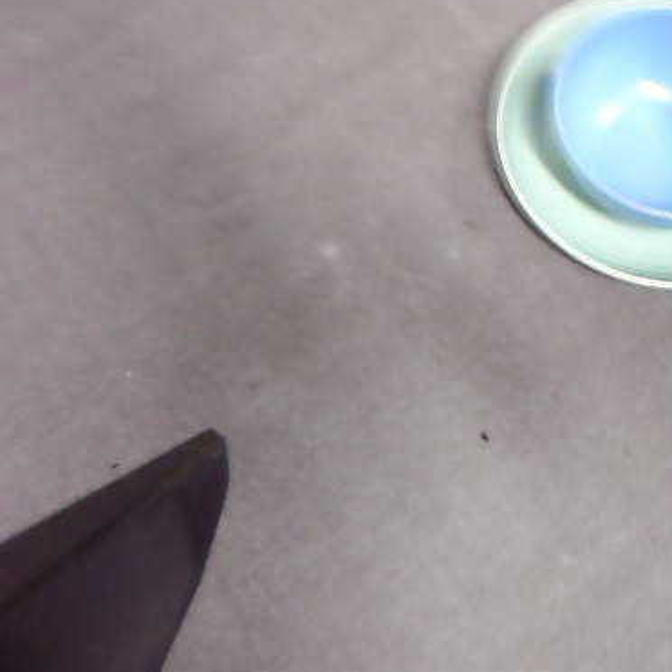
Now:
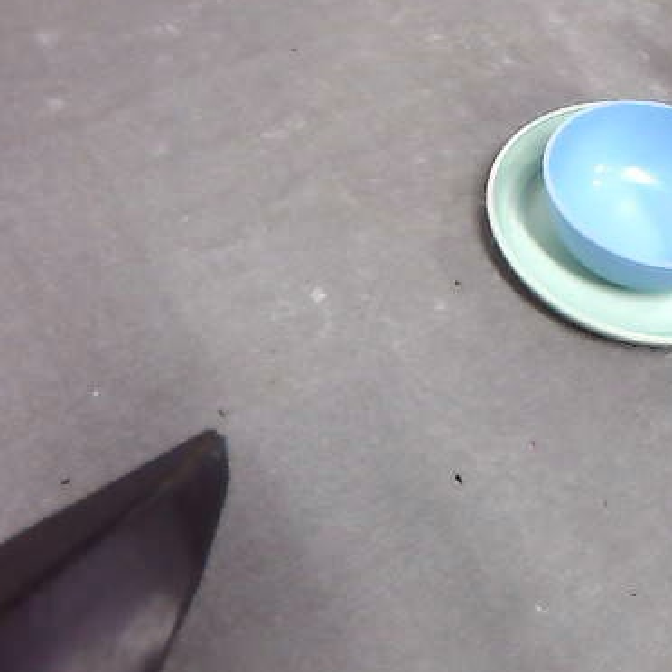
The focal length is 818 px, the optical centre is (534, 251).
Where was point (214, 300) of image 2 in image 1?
[227, 264]
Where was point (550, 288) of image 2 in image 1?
[563, 232]
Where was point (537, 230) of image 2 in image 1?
[549, 160]
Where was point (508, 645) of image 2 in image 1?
[539, 594]
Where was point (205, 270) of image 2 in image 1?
[213, 230]
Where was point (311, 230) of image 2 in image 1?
[315, 174]
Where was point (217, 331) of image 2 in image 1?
[235, 298]
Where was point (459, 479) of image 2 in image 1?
[485, 438]
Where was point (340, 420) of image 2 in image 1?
[366, 385]
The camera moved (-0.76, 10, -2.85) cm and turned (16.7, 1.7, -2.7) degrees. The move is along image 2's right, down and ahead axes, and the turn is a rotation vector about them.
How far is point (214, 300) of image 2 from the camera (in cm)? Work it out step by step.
Same point in image 1: (227, 264)
Lens distortion: small
Corrected for the turn = (227, 264) rotated by (-16.7, -1.7, 2.7) degrees = (178, 496)
Disparity in y = 496 − 300 = 196 px
Pixels from centre = 496 − 251 = 245 px
Depth = (focal length × move down − pixels from centre × move ahead) / disparity = (818 × 10 − 245 × (-2.85)) / 196 = (8180 − (-698.25)) / 196 = 8878.25 / 196 = 45.3 cm
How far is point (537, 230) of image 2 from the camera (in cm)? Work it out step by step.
Same point in image 1: (549, 160)
Lens distortion: small
Corrected for the turn = (549, 160) rotated by (-16.7, -1.7, 2.7) degrees = (523, 401)
Disparity in y = 401 − 230 = 171 px
Pixels from centre = 401 − 251 = 150 px
Depth = (focal length × move down − pixels from centre × move ahead) / disparity = (818 × 10 − 150 × (-2.85)) / 171 = (8180 − (-427.5)) / 171 = 8607.5 / 171 = 50.3 cm
